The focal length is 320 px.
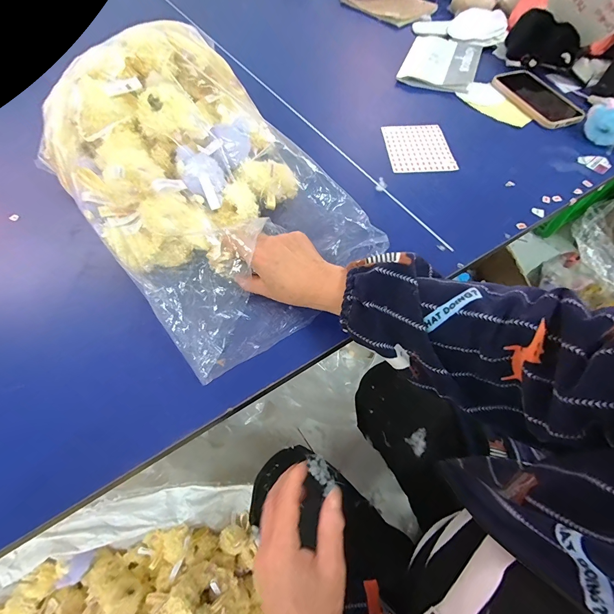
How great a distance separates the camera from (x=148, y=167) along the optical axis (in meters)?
0.320

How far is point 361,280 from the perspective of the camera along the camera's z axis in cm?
29.9

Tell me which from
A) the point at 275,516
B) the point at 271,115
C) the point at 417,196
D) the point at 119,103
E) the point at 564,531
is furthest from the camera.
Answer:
the point at 271,115

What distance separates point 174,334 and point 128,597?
56.0 cm

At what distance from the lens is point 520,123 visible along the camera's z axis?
0.550 metres

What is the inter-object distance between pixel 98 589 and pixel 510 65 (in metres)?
1.259

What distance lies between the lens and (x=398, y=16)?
0.733 metres

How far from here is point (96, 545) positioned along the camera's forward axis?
0.521 m

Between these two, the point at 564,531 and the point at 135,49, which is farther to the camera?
the point at 135,49

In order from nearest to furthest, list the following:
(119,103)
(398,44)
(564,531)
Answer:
(564,531)
(119,103)
(398,44)

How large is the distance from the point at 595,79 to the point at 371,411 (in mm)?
744

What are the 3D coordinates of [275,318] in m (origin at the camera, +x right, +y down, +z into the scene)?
(-0.036, 0.013, 0.362)

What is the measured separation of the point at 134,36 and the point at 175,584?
2.648 feet

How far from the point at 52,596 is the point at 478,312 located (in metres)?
0.905

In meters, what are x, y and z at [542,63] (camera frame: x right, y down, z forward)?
(0.461, -0.475, 0.625)

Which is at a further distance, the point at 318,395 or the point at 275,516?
the point at 318,395

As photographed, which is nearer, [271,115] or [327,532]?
[327,532]

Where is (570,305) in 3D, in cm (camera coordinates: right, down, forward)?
(20.6, -0.1, 25.0)

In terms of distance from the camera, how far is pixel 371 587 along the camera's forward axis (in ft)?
1.104

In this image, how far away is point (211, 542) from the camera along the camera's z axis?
649 millimetres

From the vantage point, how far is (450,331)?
11.30 inches

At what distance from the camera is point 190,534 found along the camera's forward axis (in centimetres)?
62.6

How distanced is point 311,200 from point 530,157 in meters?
0.390
